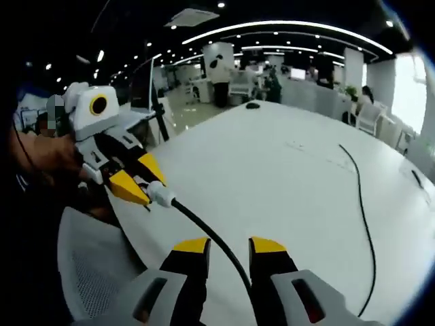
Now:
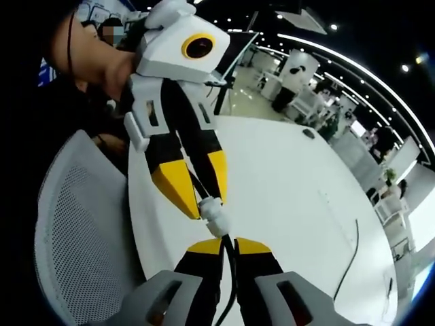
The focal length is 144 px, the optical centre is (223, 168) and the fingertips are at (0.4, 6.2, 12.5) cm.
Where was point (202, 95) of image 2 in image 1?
[121, 130]
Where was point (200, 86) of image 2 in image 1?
[117, 126]
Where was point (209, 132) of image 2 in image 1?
[134, 148]
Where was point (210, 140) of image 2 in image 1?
[137, 151]
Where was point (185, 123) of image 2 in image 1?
[118, 151]
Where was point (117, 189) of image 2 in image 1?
[117, 239]
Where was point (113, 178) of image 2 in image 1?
[110, 233]
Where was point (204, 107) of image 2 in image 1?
[126, 136]
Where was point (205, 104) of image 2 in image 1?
[126, 134]
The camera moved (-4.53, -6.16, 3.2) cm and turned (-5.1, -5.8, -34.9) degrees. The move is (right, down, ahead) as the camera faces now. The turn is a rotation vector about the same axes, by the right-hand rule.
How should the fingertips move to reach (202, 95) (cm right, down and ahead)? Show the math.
Match in image 1: (121, 130)
Lens distortion: too large to triangulate
Depth by eye ~ 13.5 cm
Right of the camera ~ -2.3 cm
Down from the camera ~ -7.6 cm
Offset = (right, down, depth) - fingertips = (-2.3, -7.6, 13.5) - (0.4, 6.2, 12.5) = (-2.7, -13.8, 1.0) cm
Between the fingers? no
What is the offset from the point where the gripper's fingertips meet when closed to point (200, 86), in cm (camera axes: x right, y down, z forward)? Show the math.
Match in image 1: (117, 126)
Lens distortion: too large to triangulate
Depth by eye ~ 13.6 cm
Right of the camera ~ -2.6 cm
Down from the camera ~ -8.9 cm
Offset = (right, down, depth) - fingertips = (-2.6, -8.9, 13.6) - (0.4, 6.2, 12.5) = (-3.0, -15.1, 1.1) cm
Between the fingers? no
